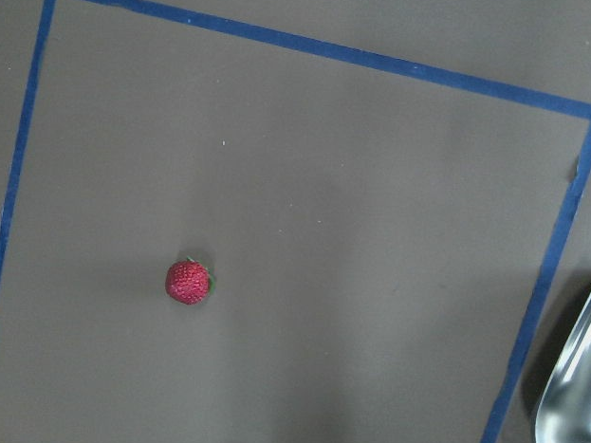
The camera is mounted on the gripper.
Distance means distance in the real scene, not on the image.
Find the distance between the point at (95, 230) and the point at (68, 15). 6.5 inches
What distance separates the point at (58, 375) from the point at (200, 113)? 9.5 inches
Straight-line distance, the point at (219, 327) to the point at (47, 369)? 6.0 inches
